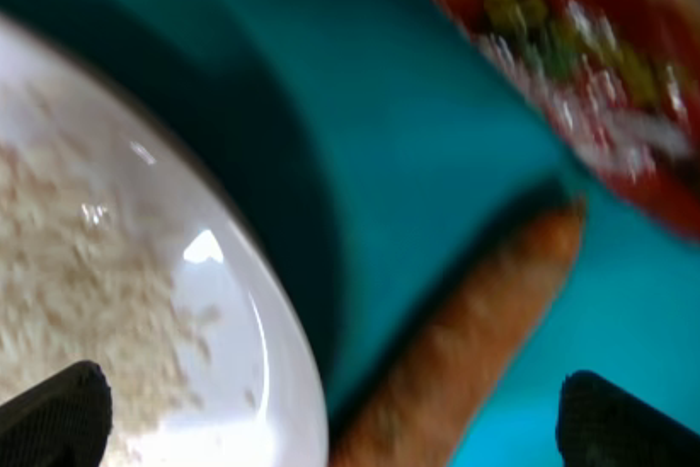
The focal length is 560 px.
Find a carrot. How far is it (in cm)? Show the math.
Location: (392, 454)
Opposite edges: (420, 333), (496, 381)
Size in pixels = sqrt((496 - 420)^2 + (381 - 333)^2) = 90 px
Actual size: about 1.7 cm
Distance = focal length * actual size / size in pixels = 560 * 1.7 / 90 = 10.6 cm
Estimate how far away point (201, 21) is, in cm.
9.2
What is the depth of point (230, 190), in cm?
10.6
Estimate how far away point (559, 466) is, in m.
0.14
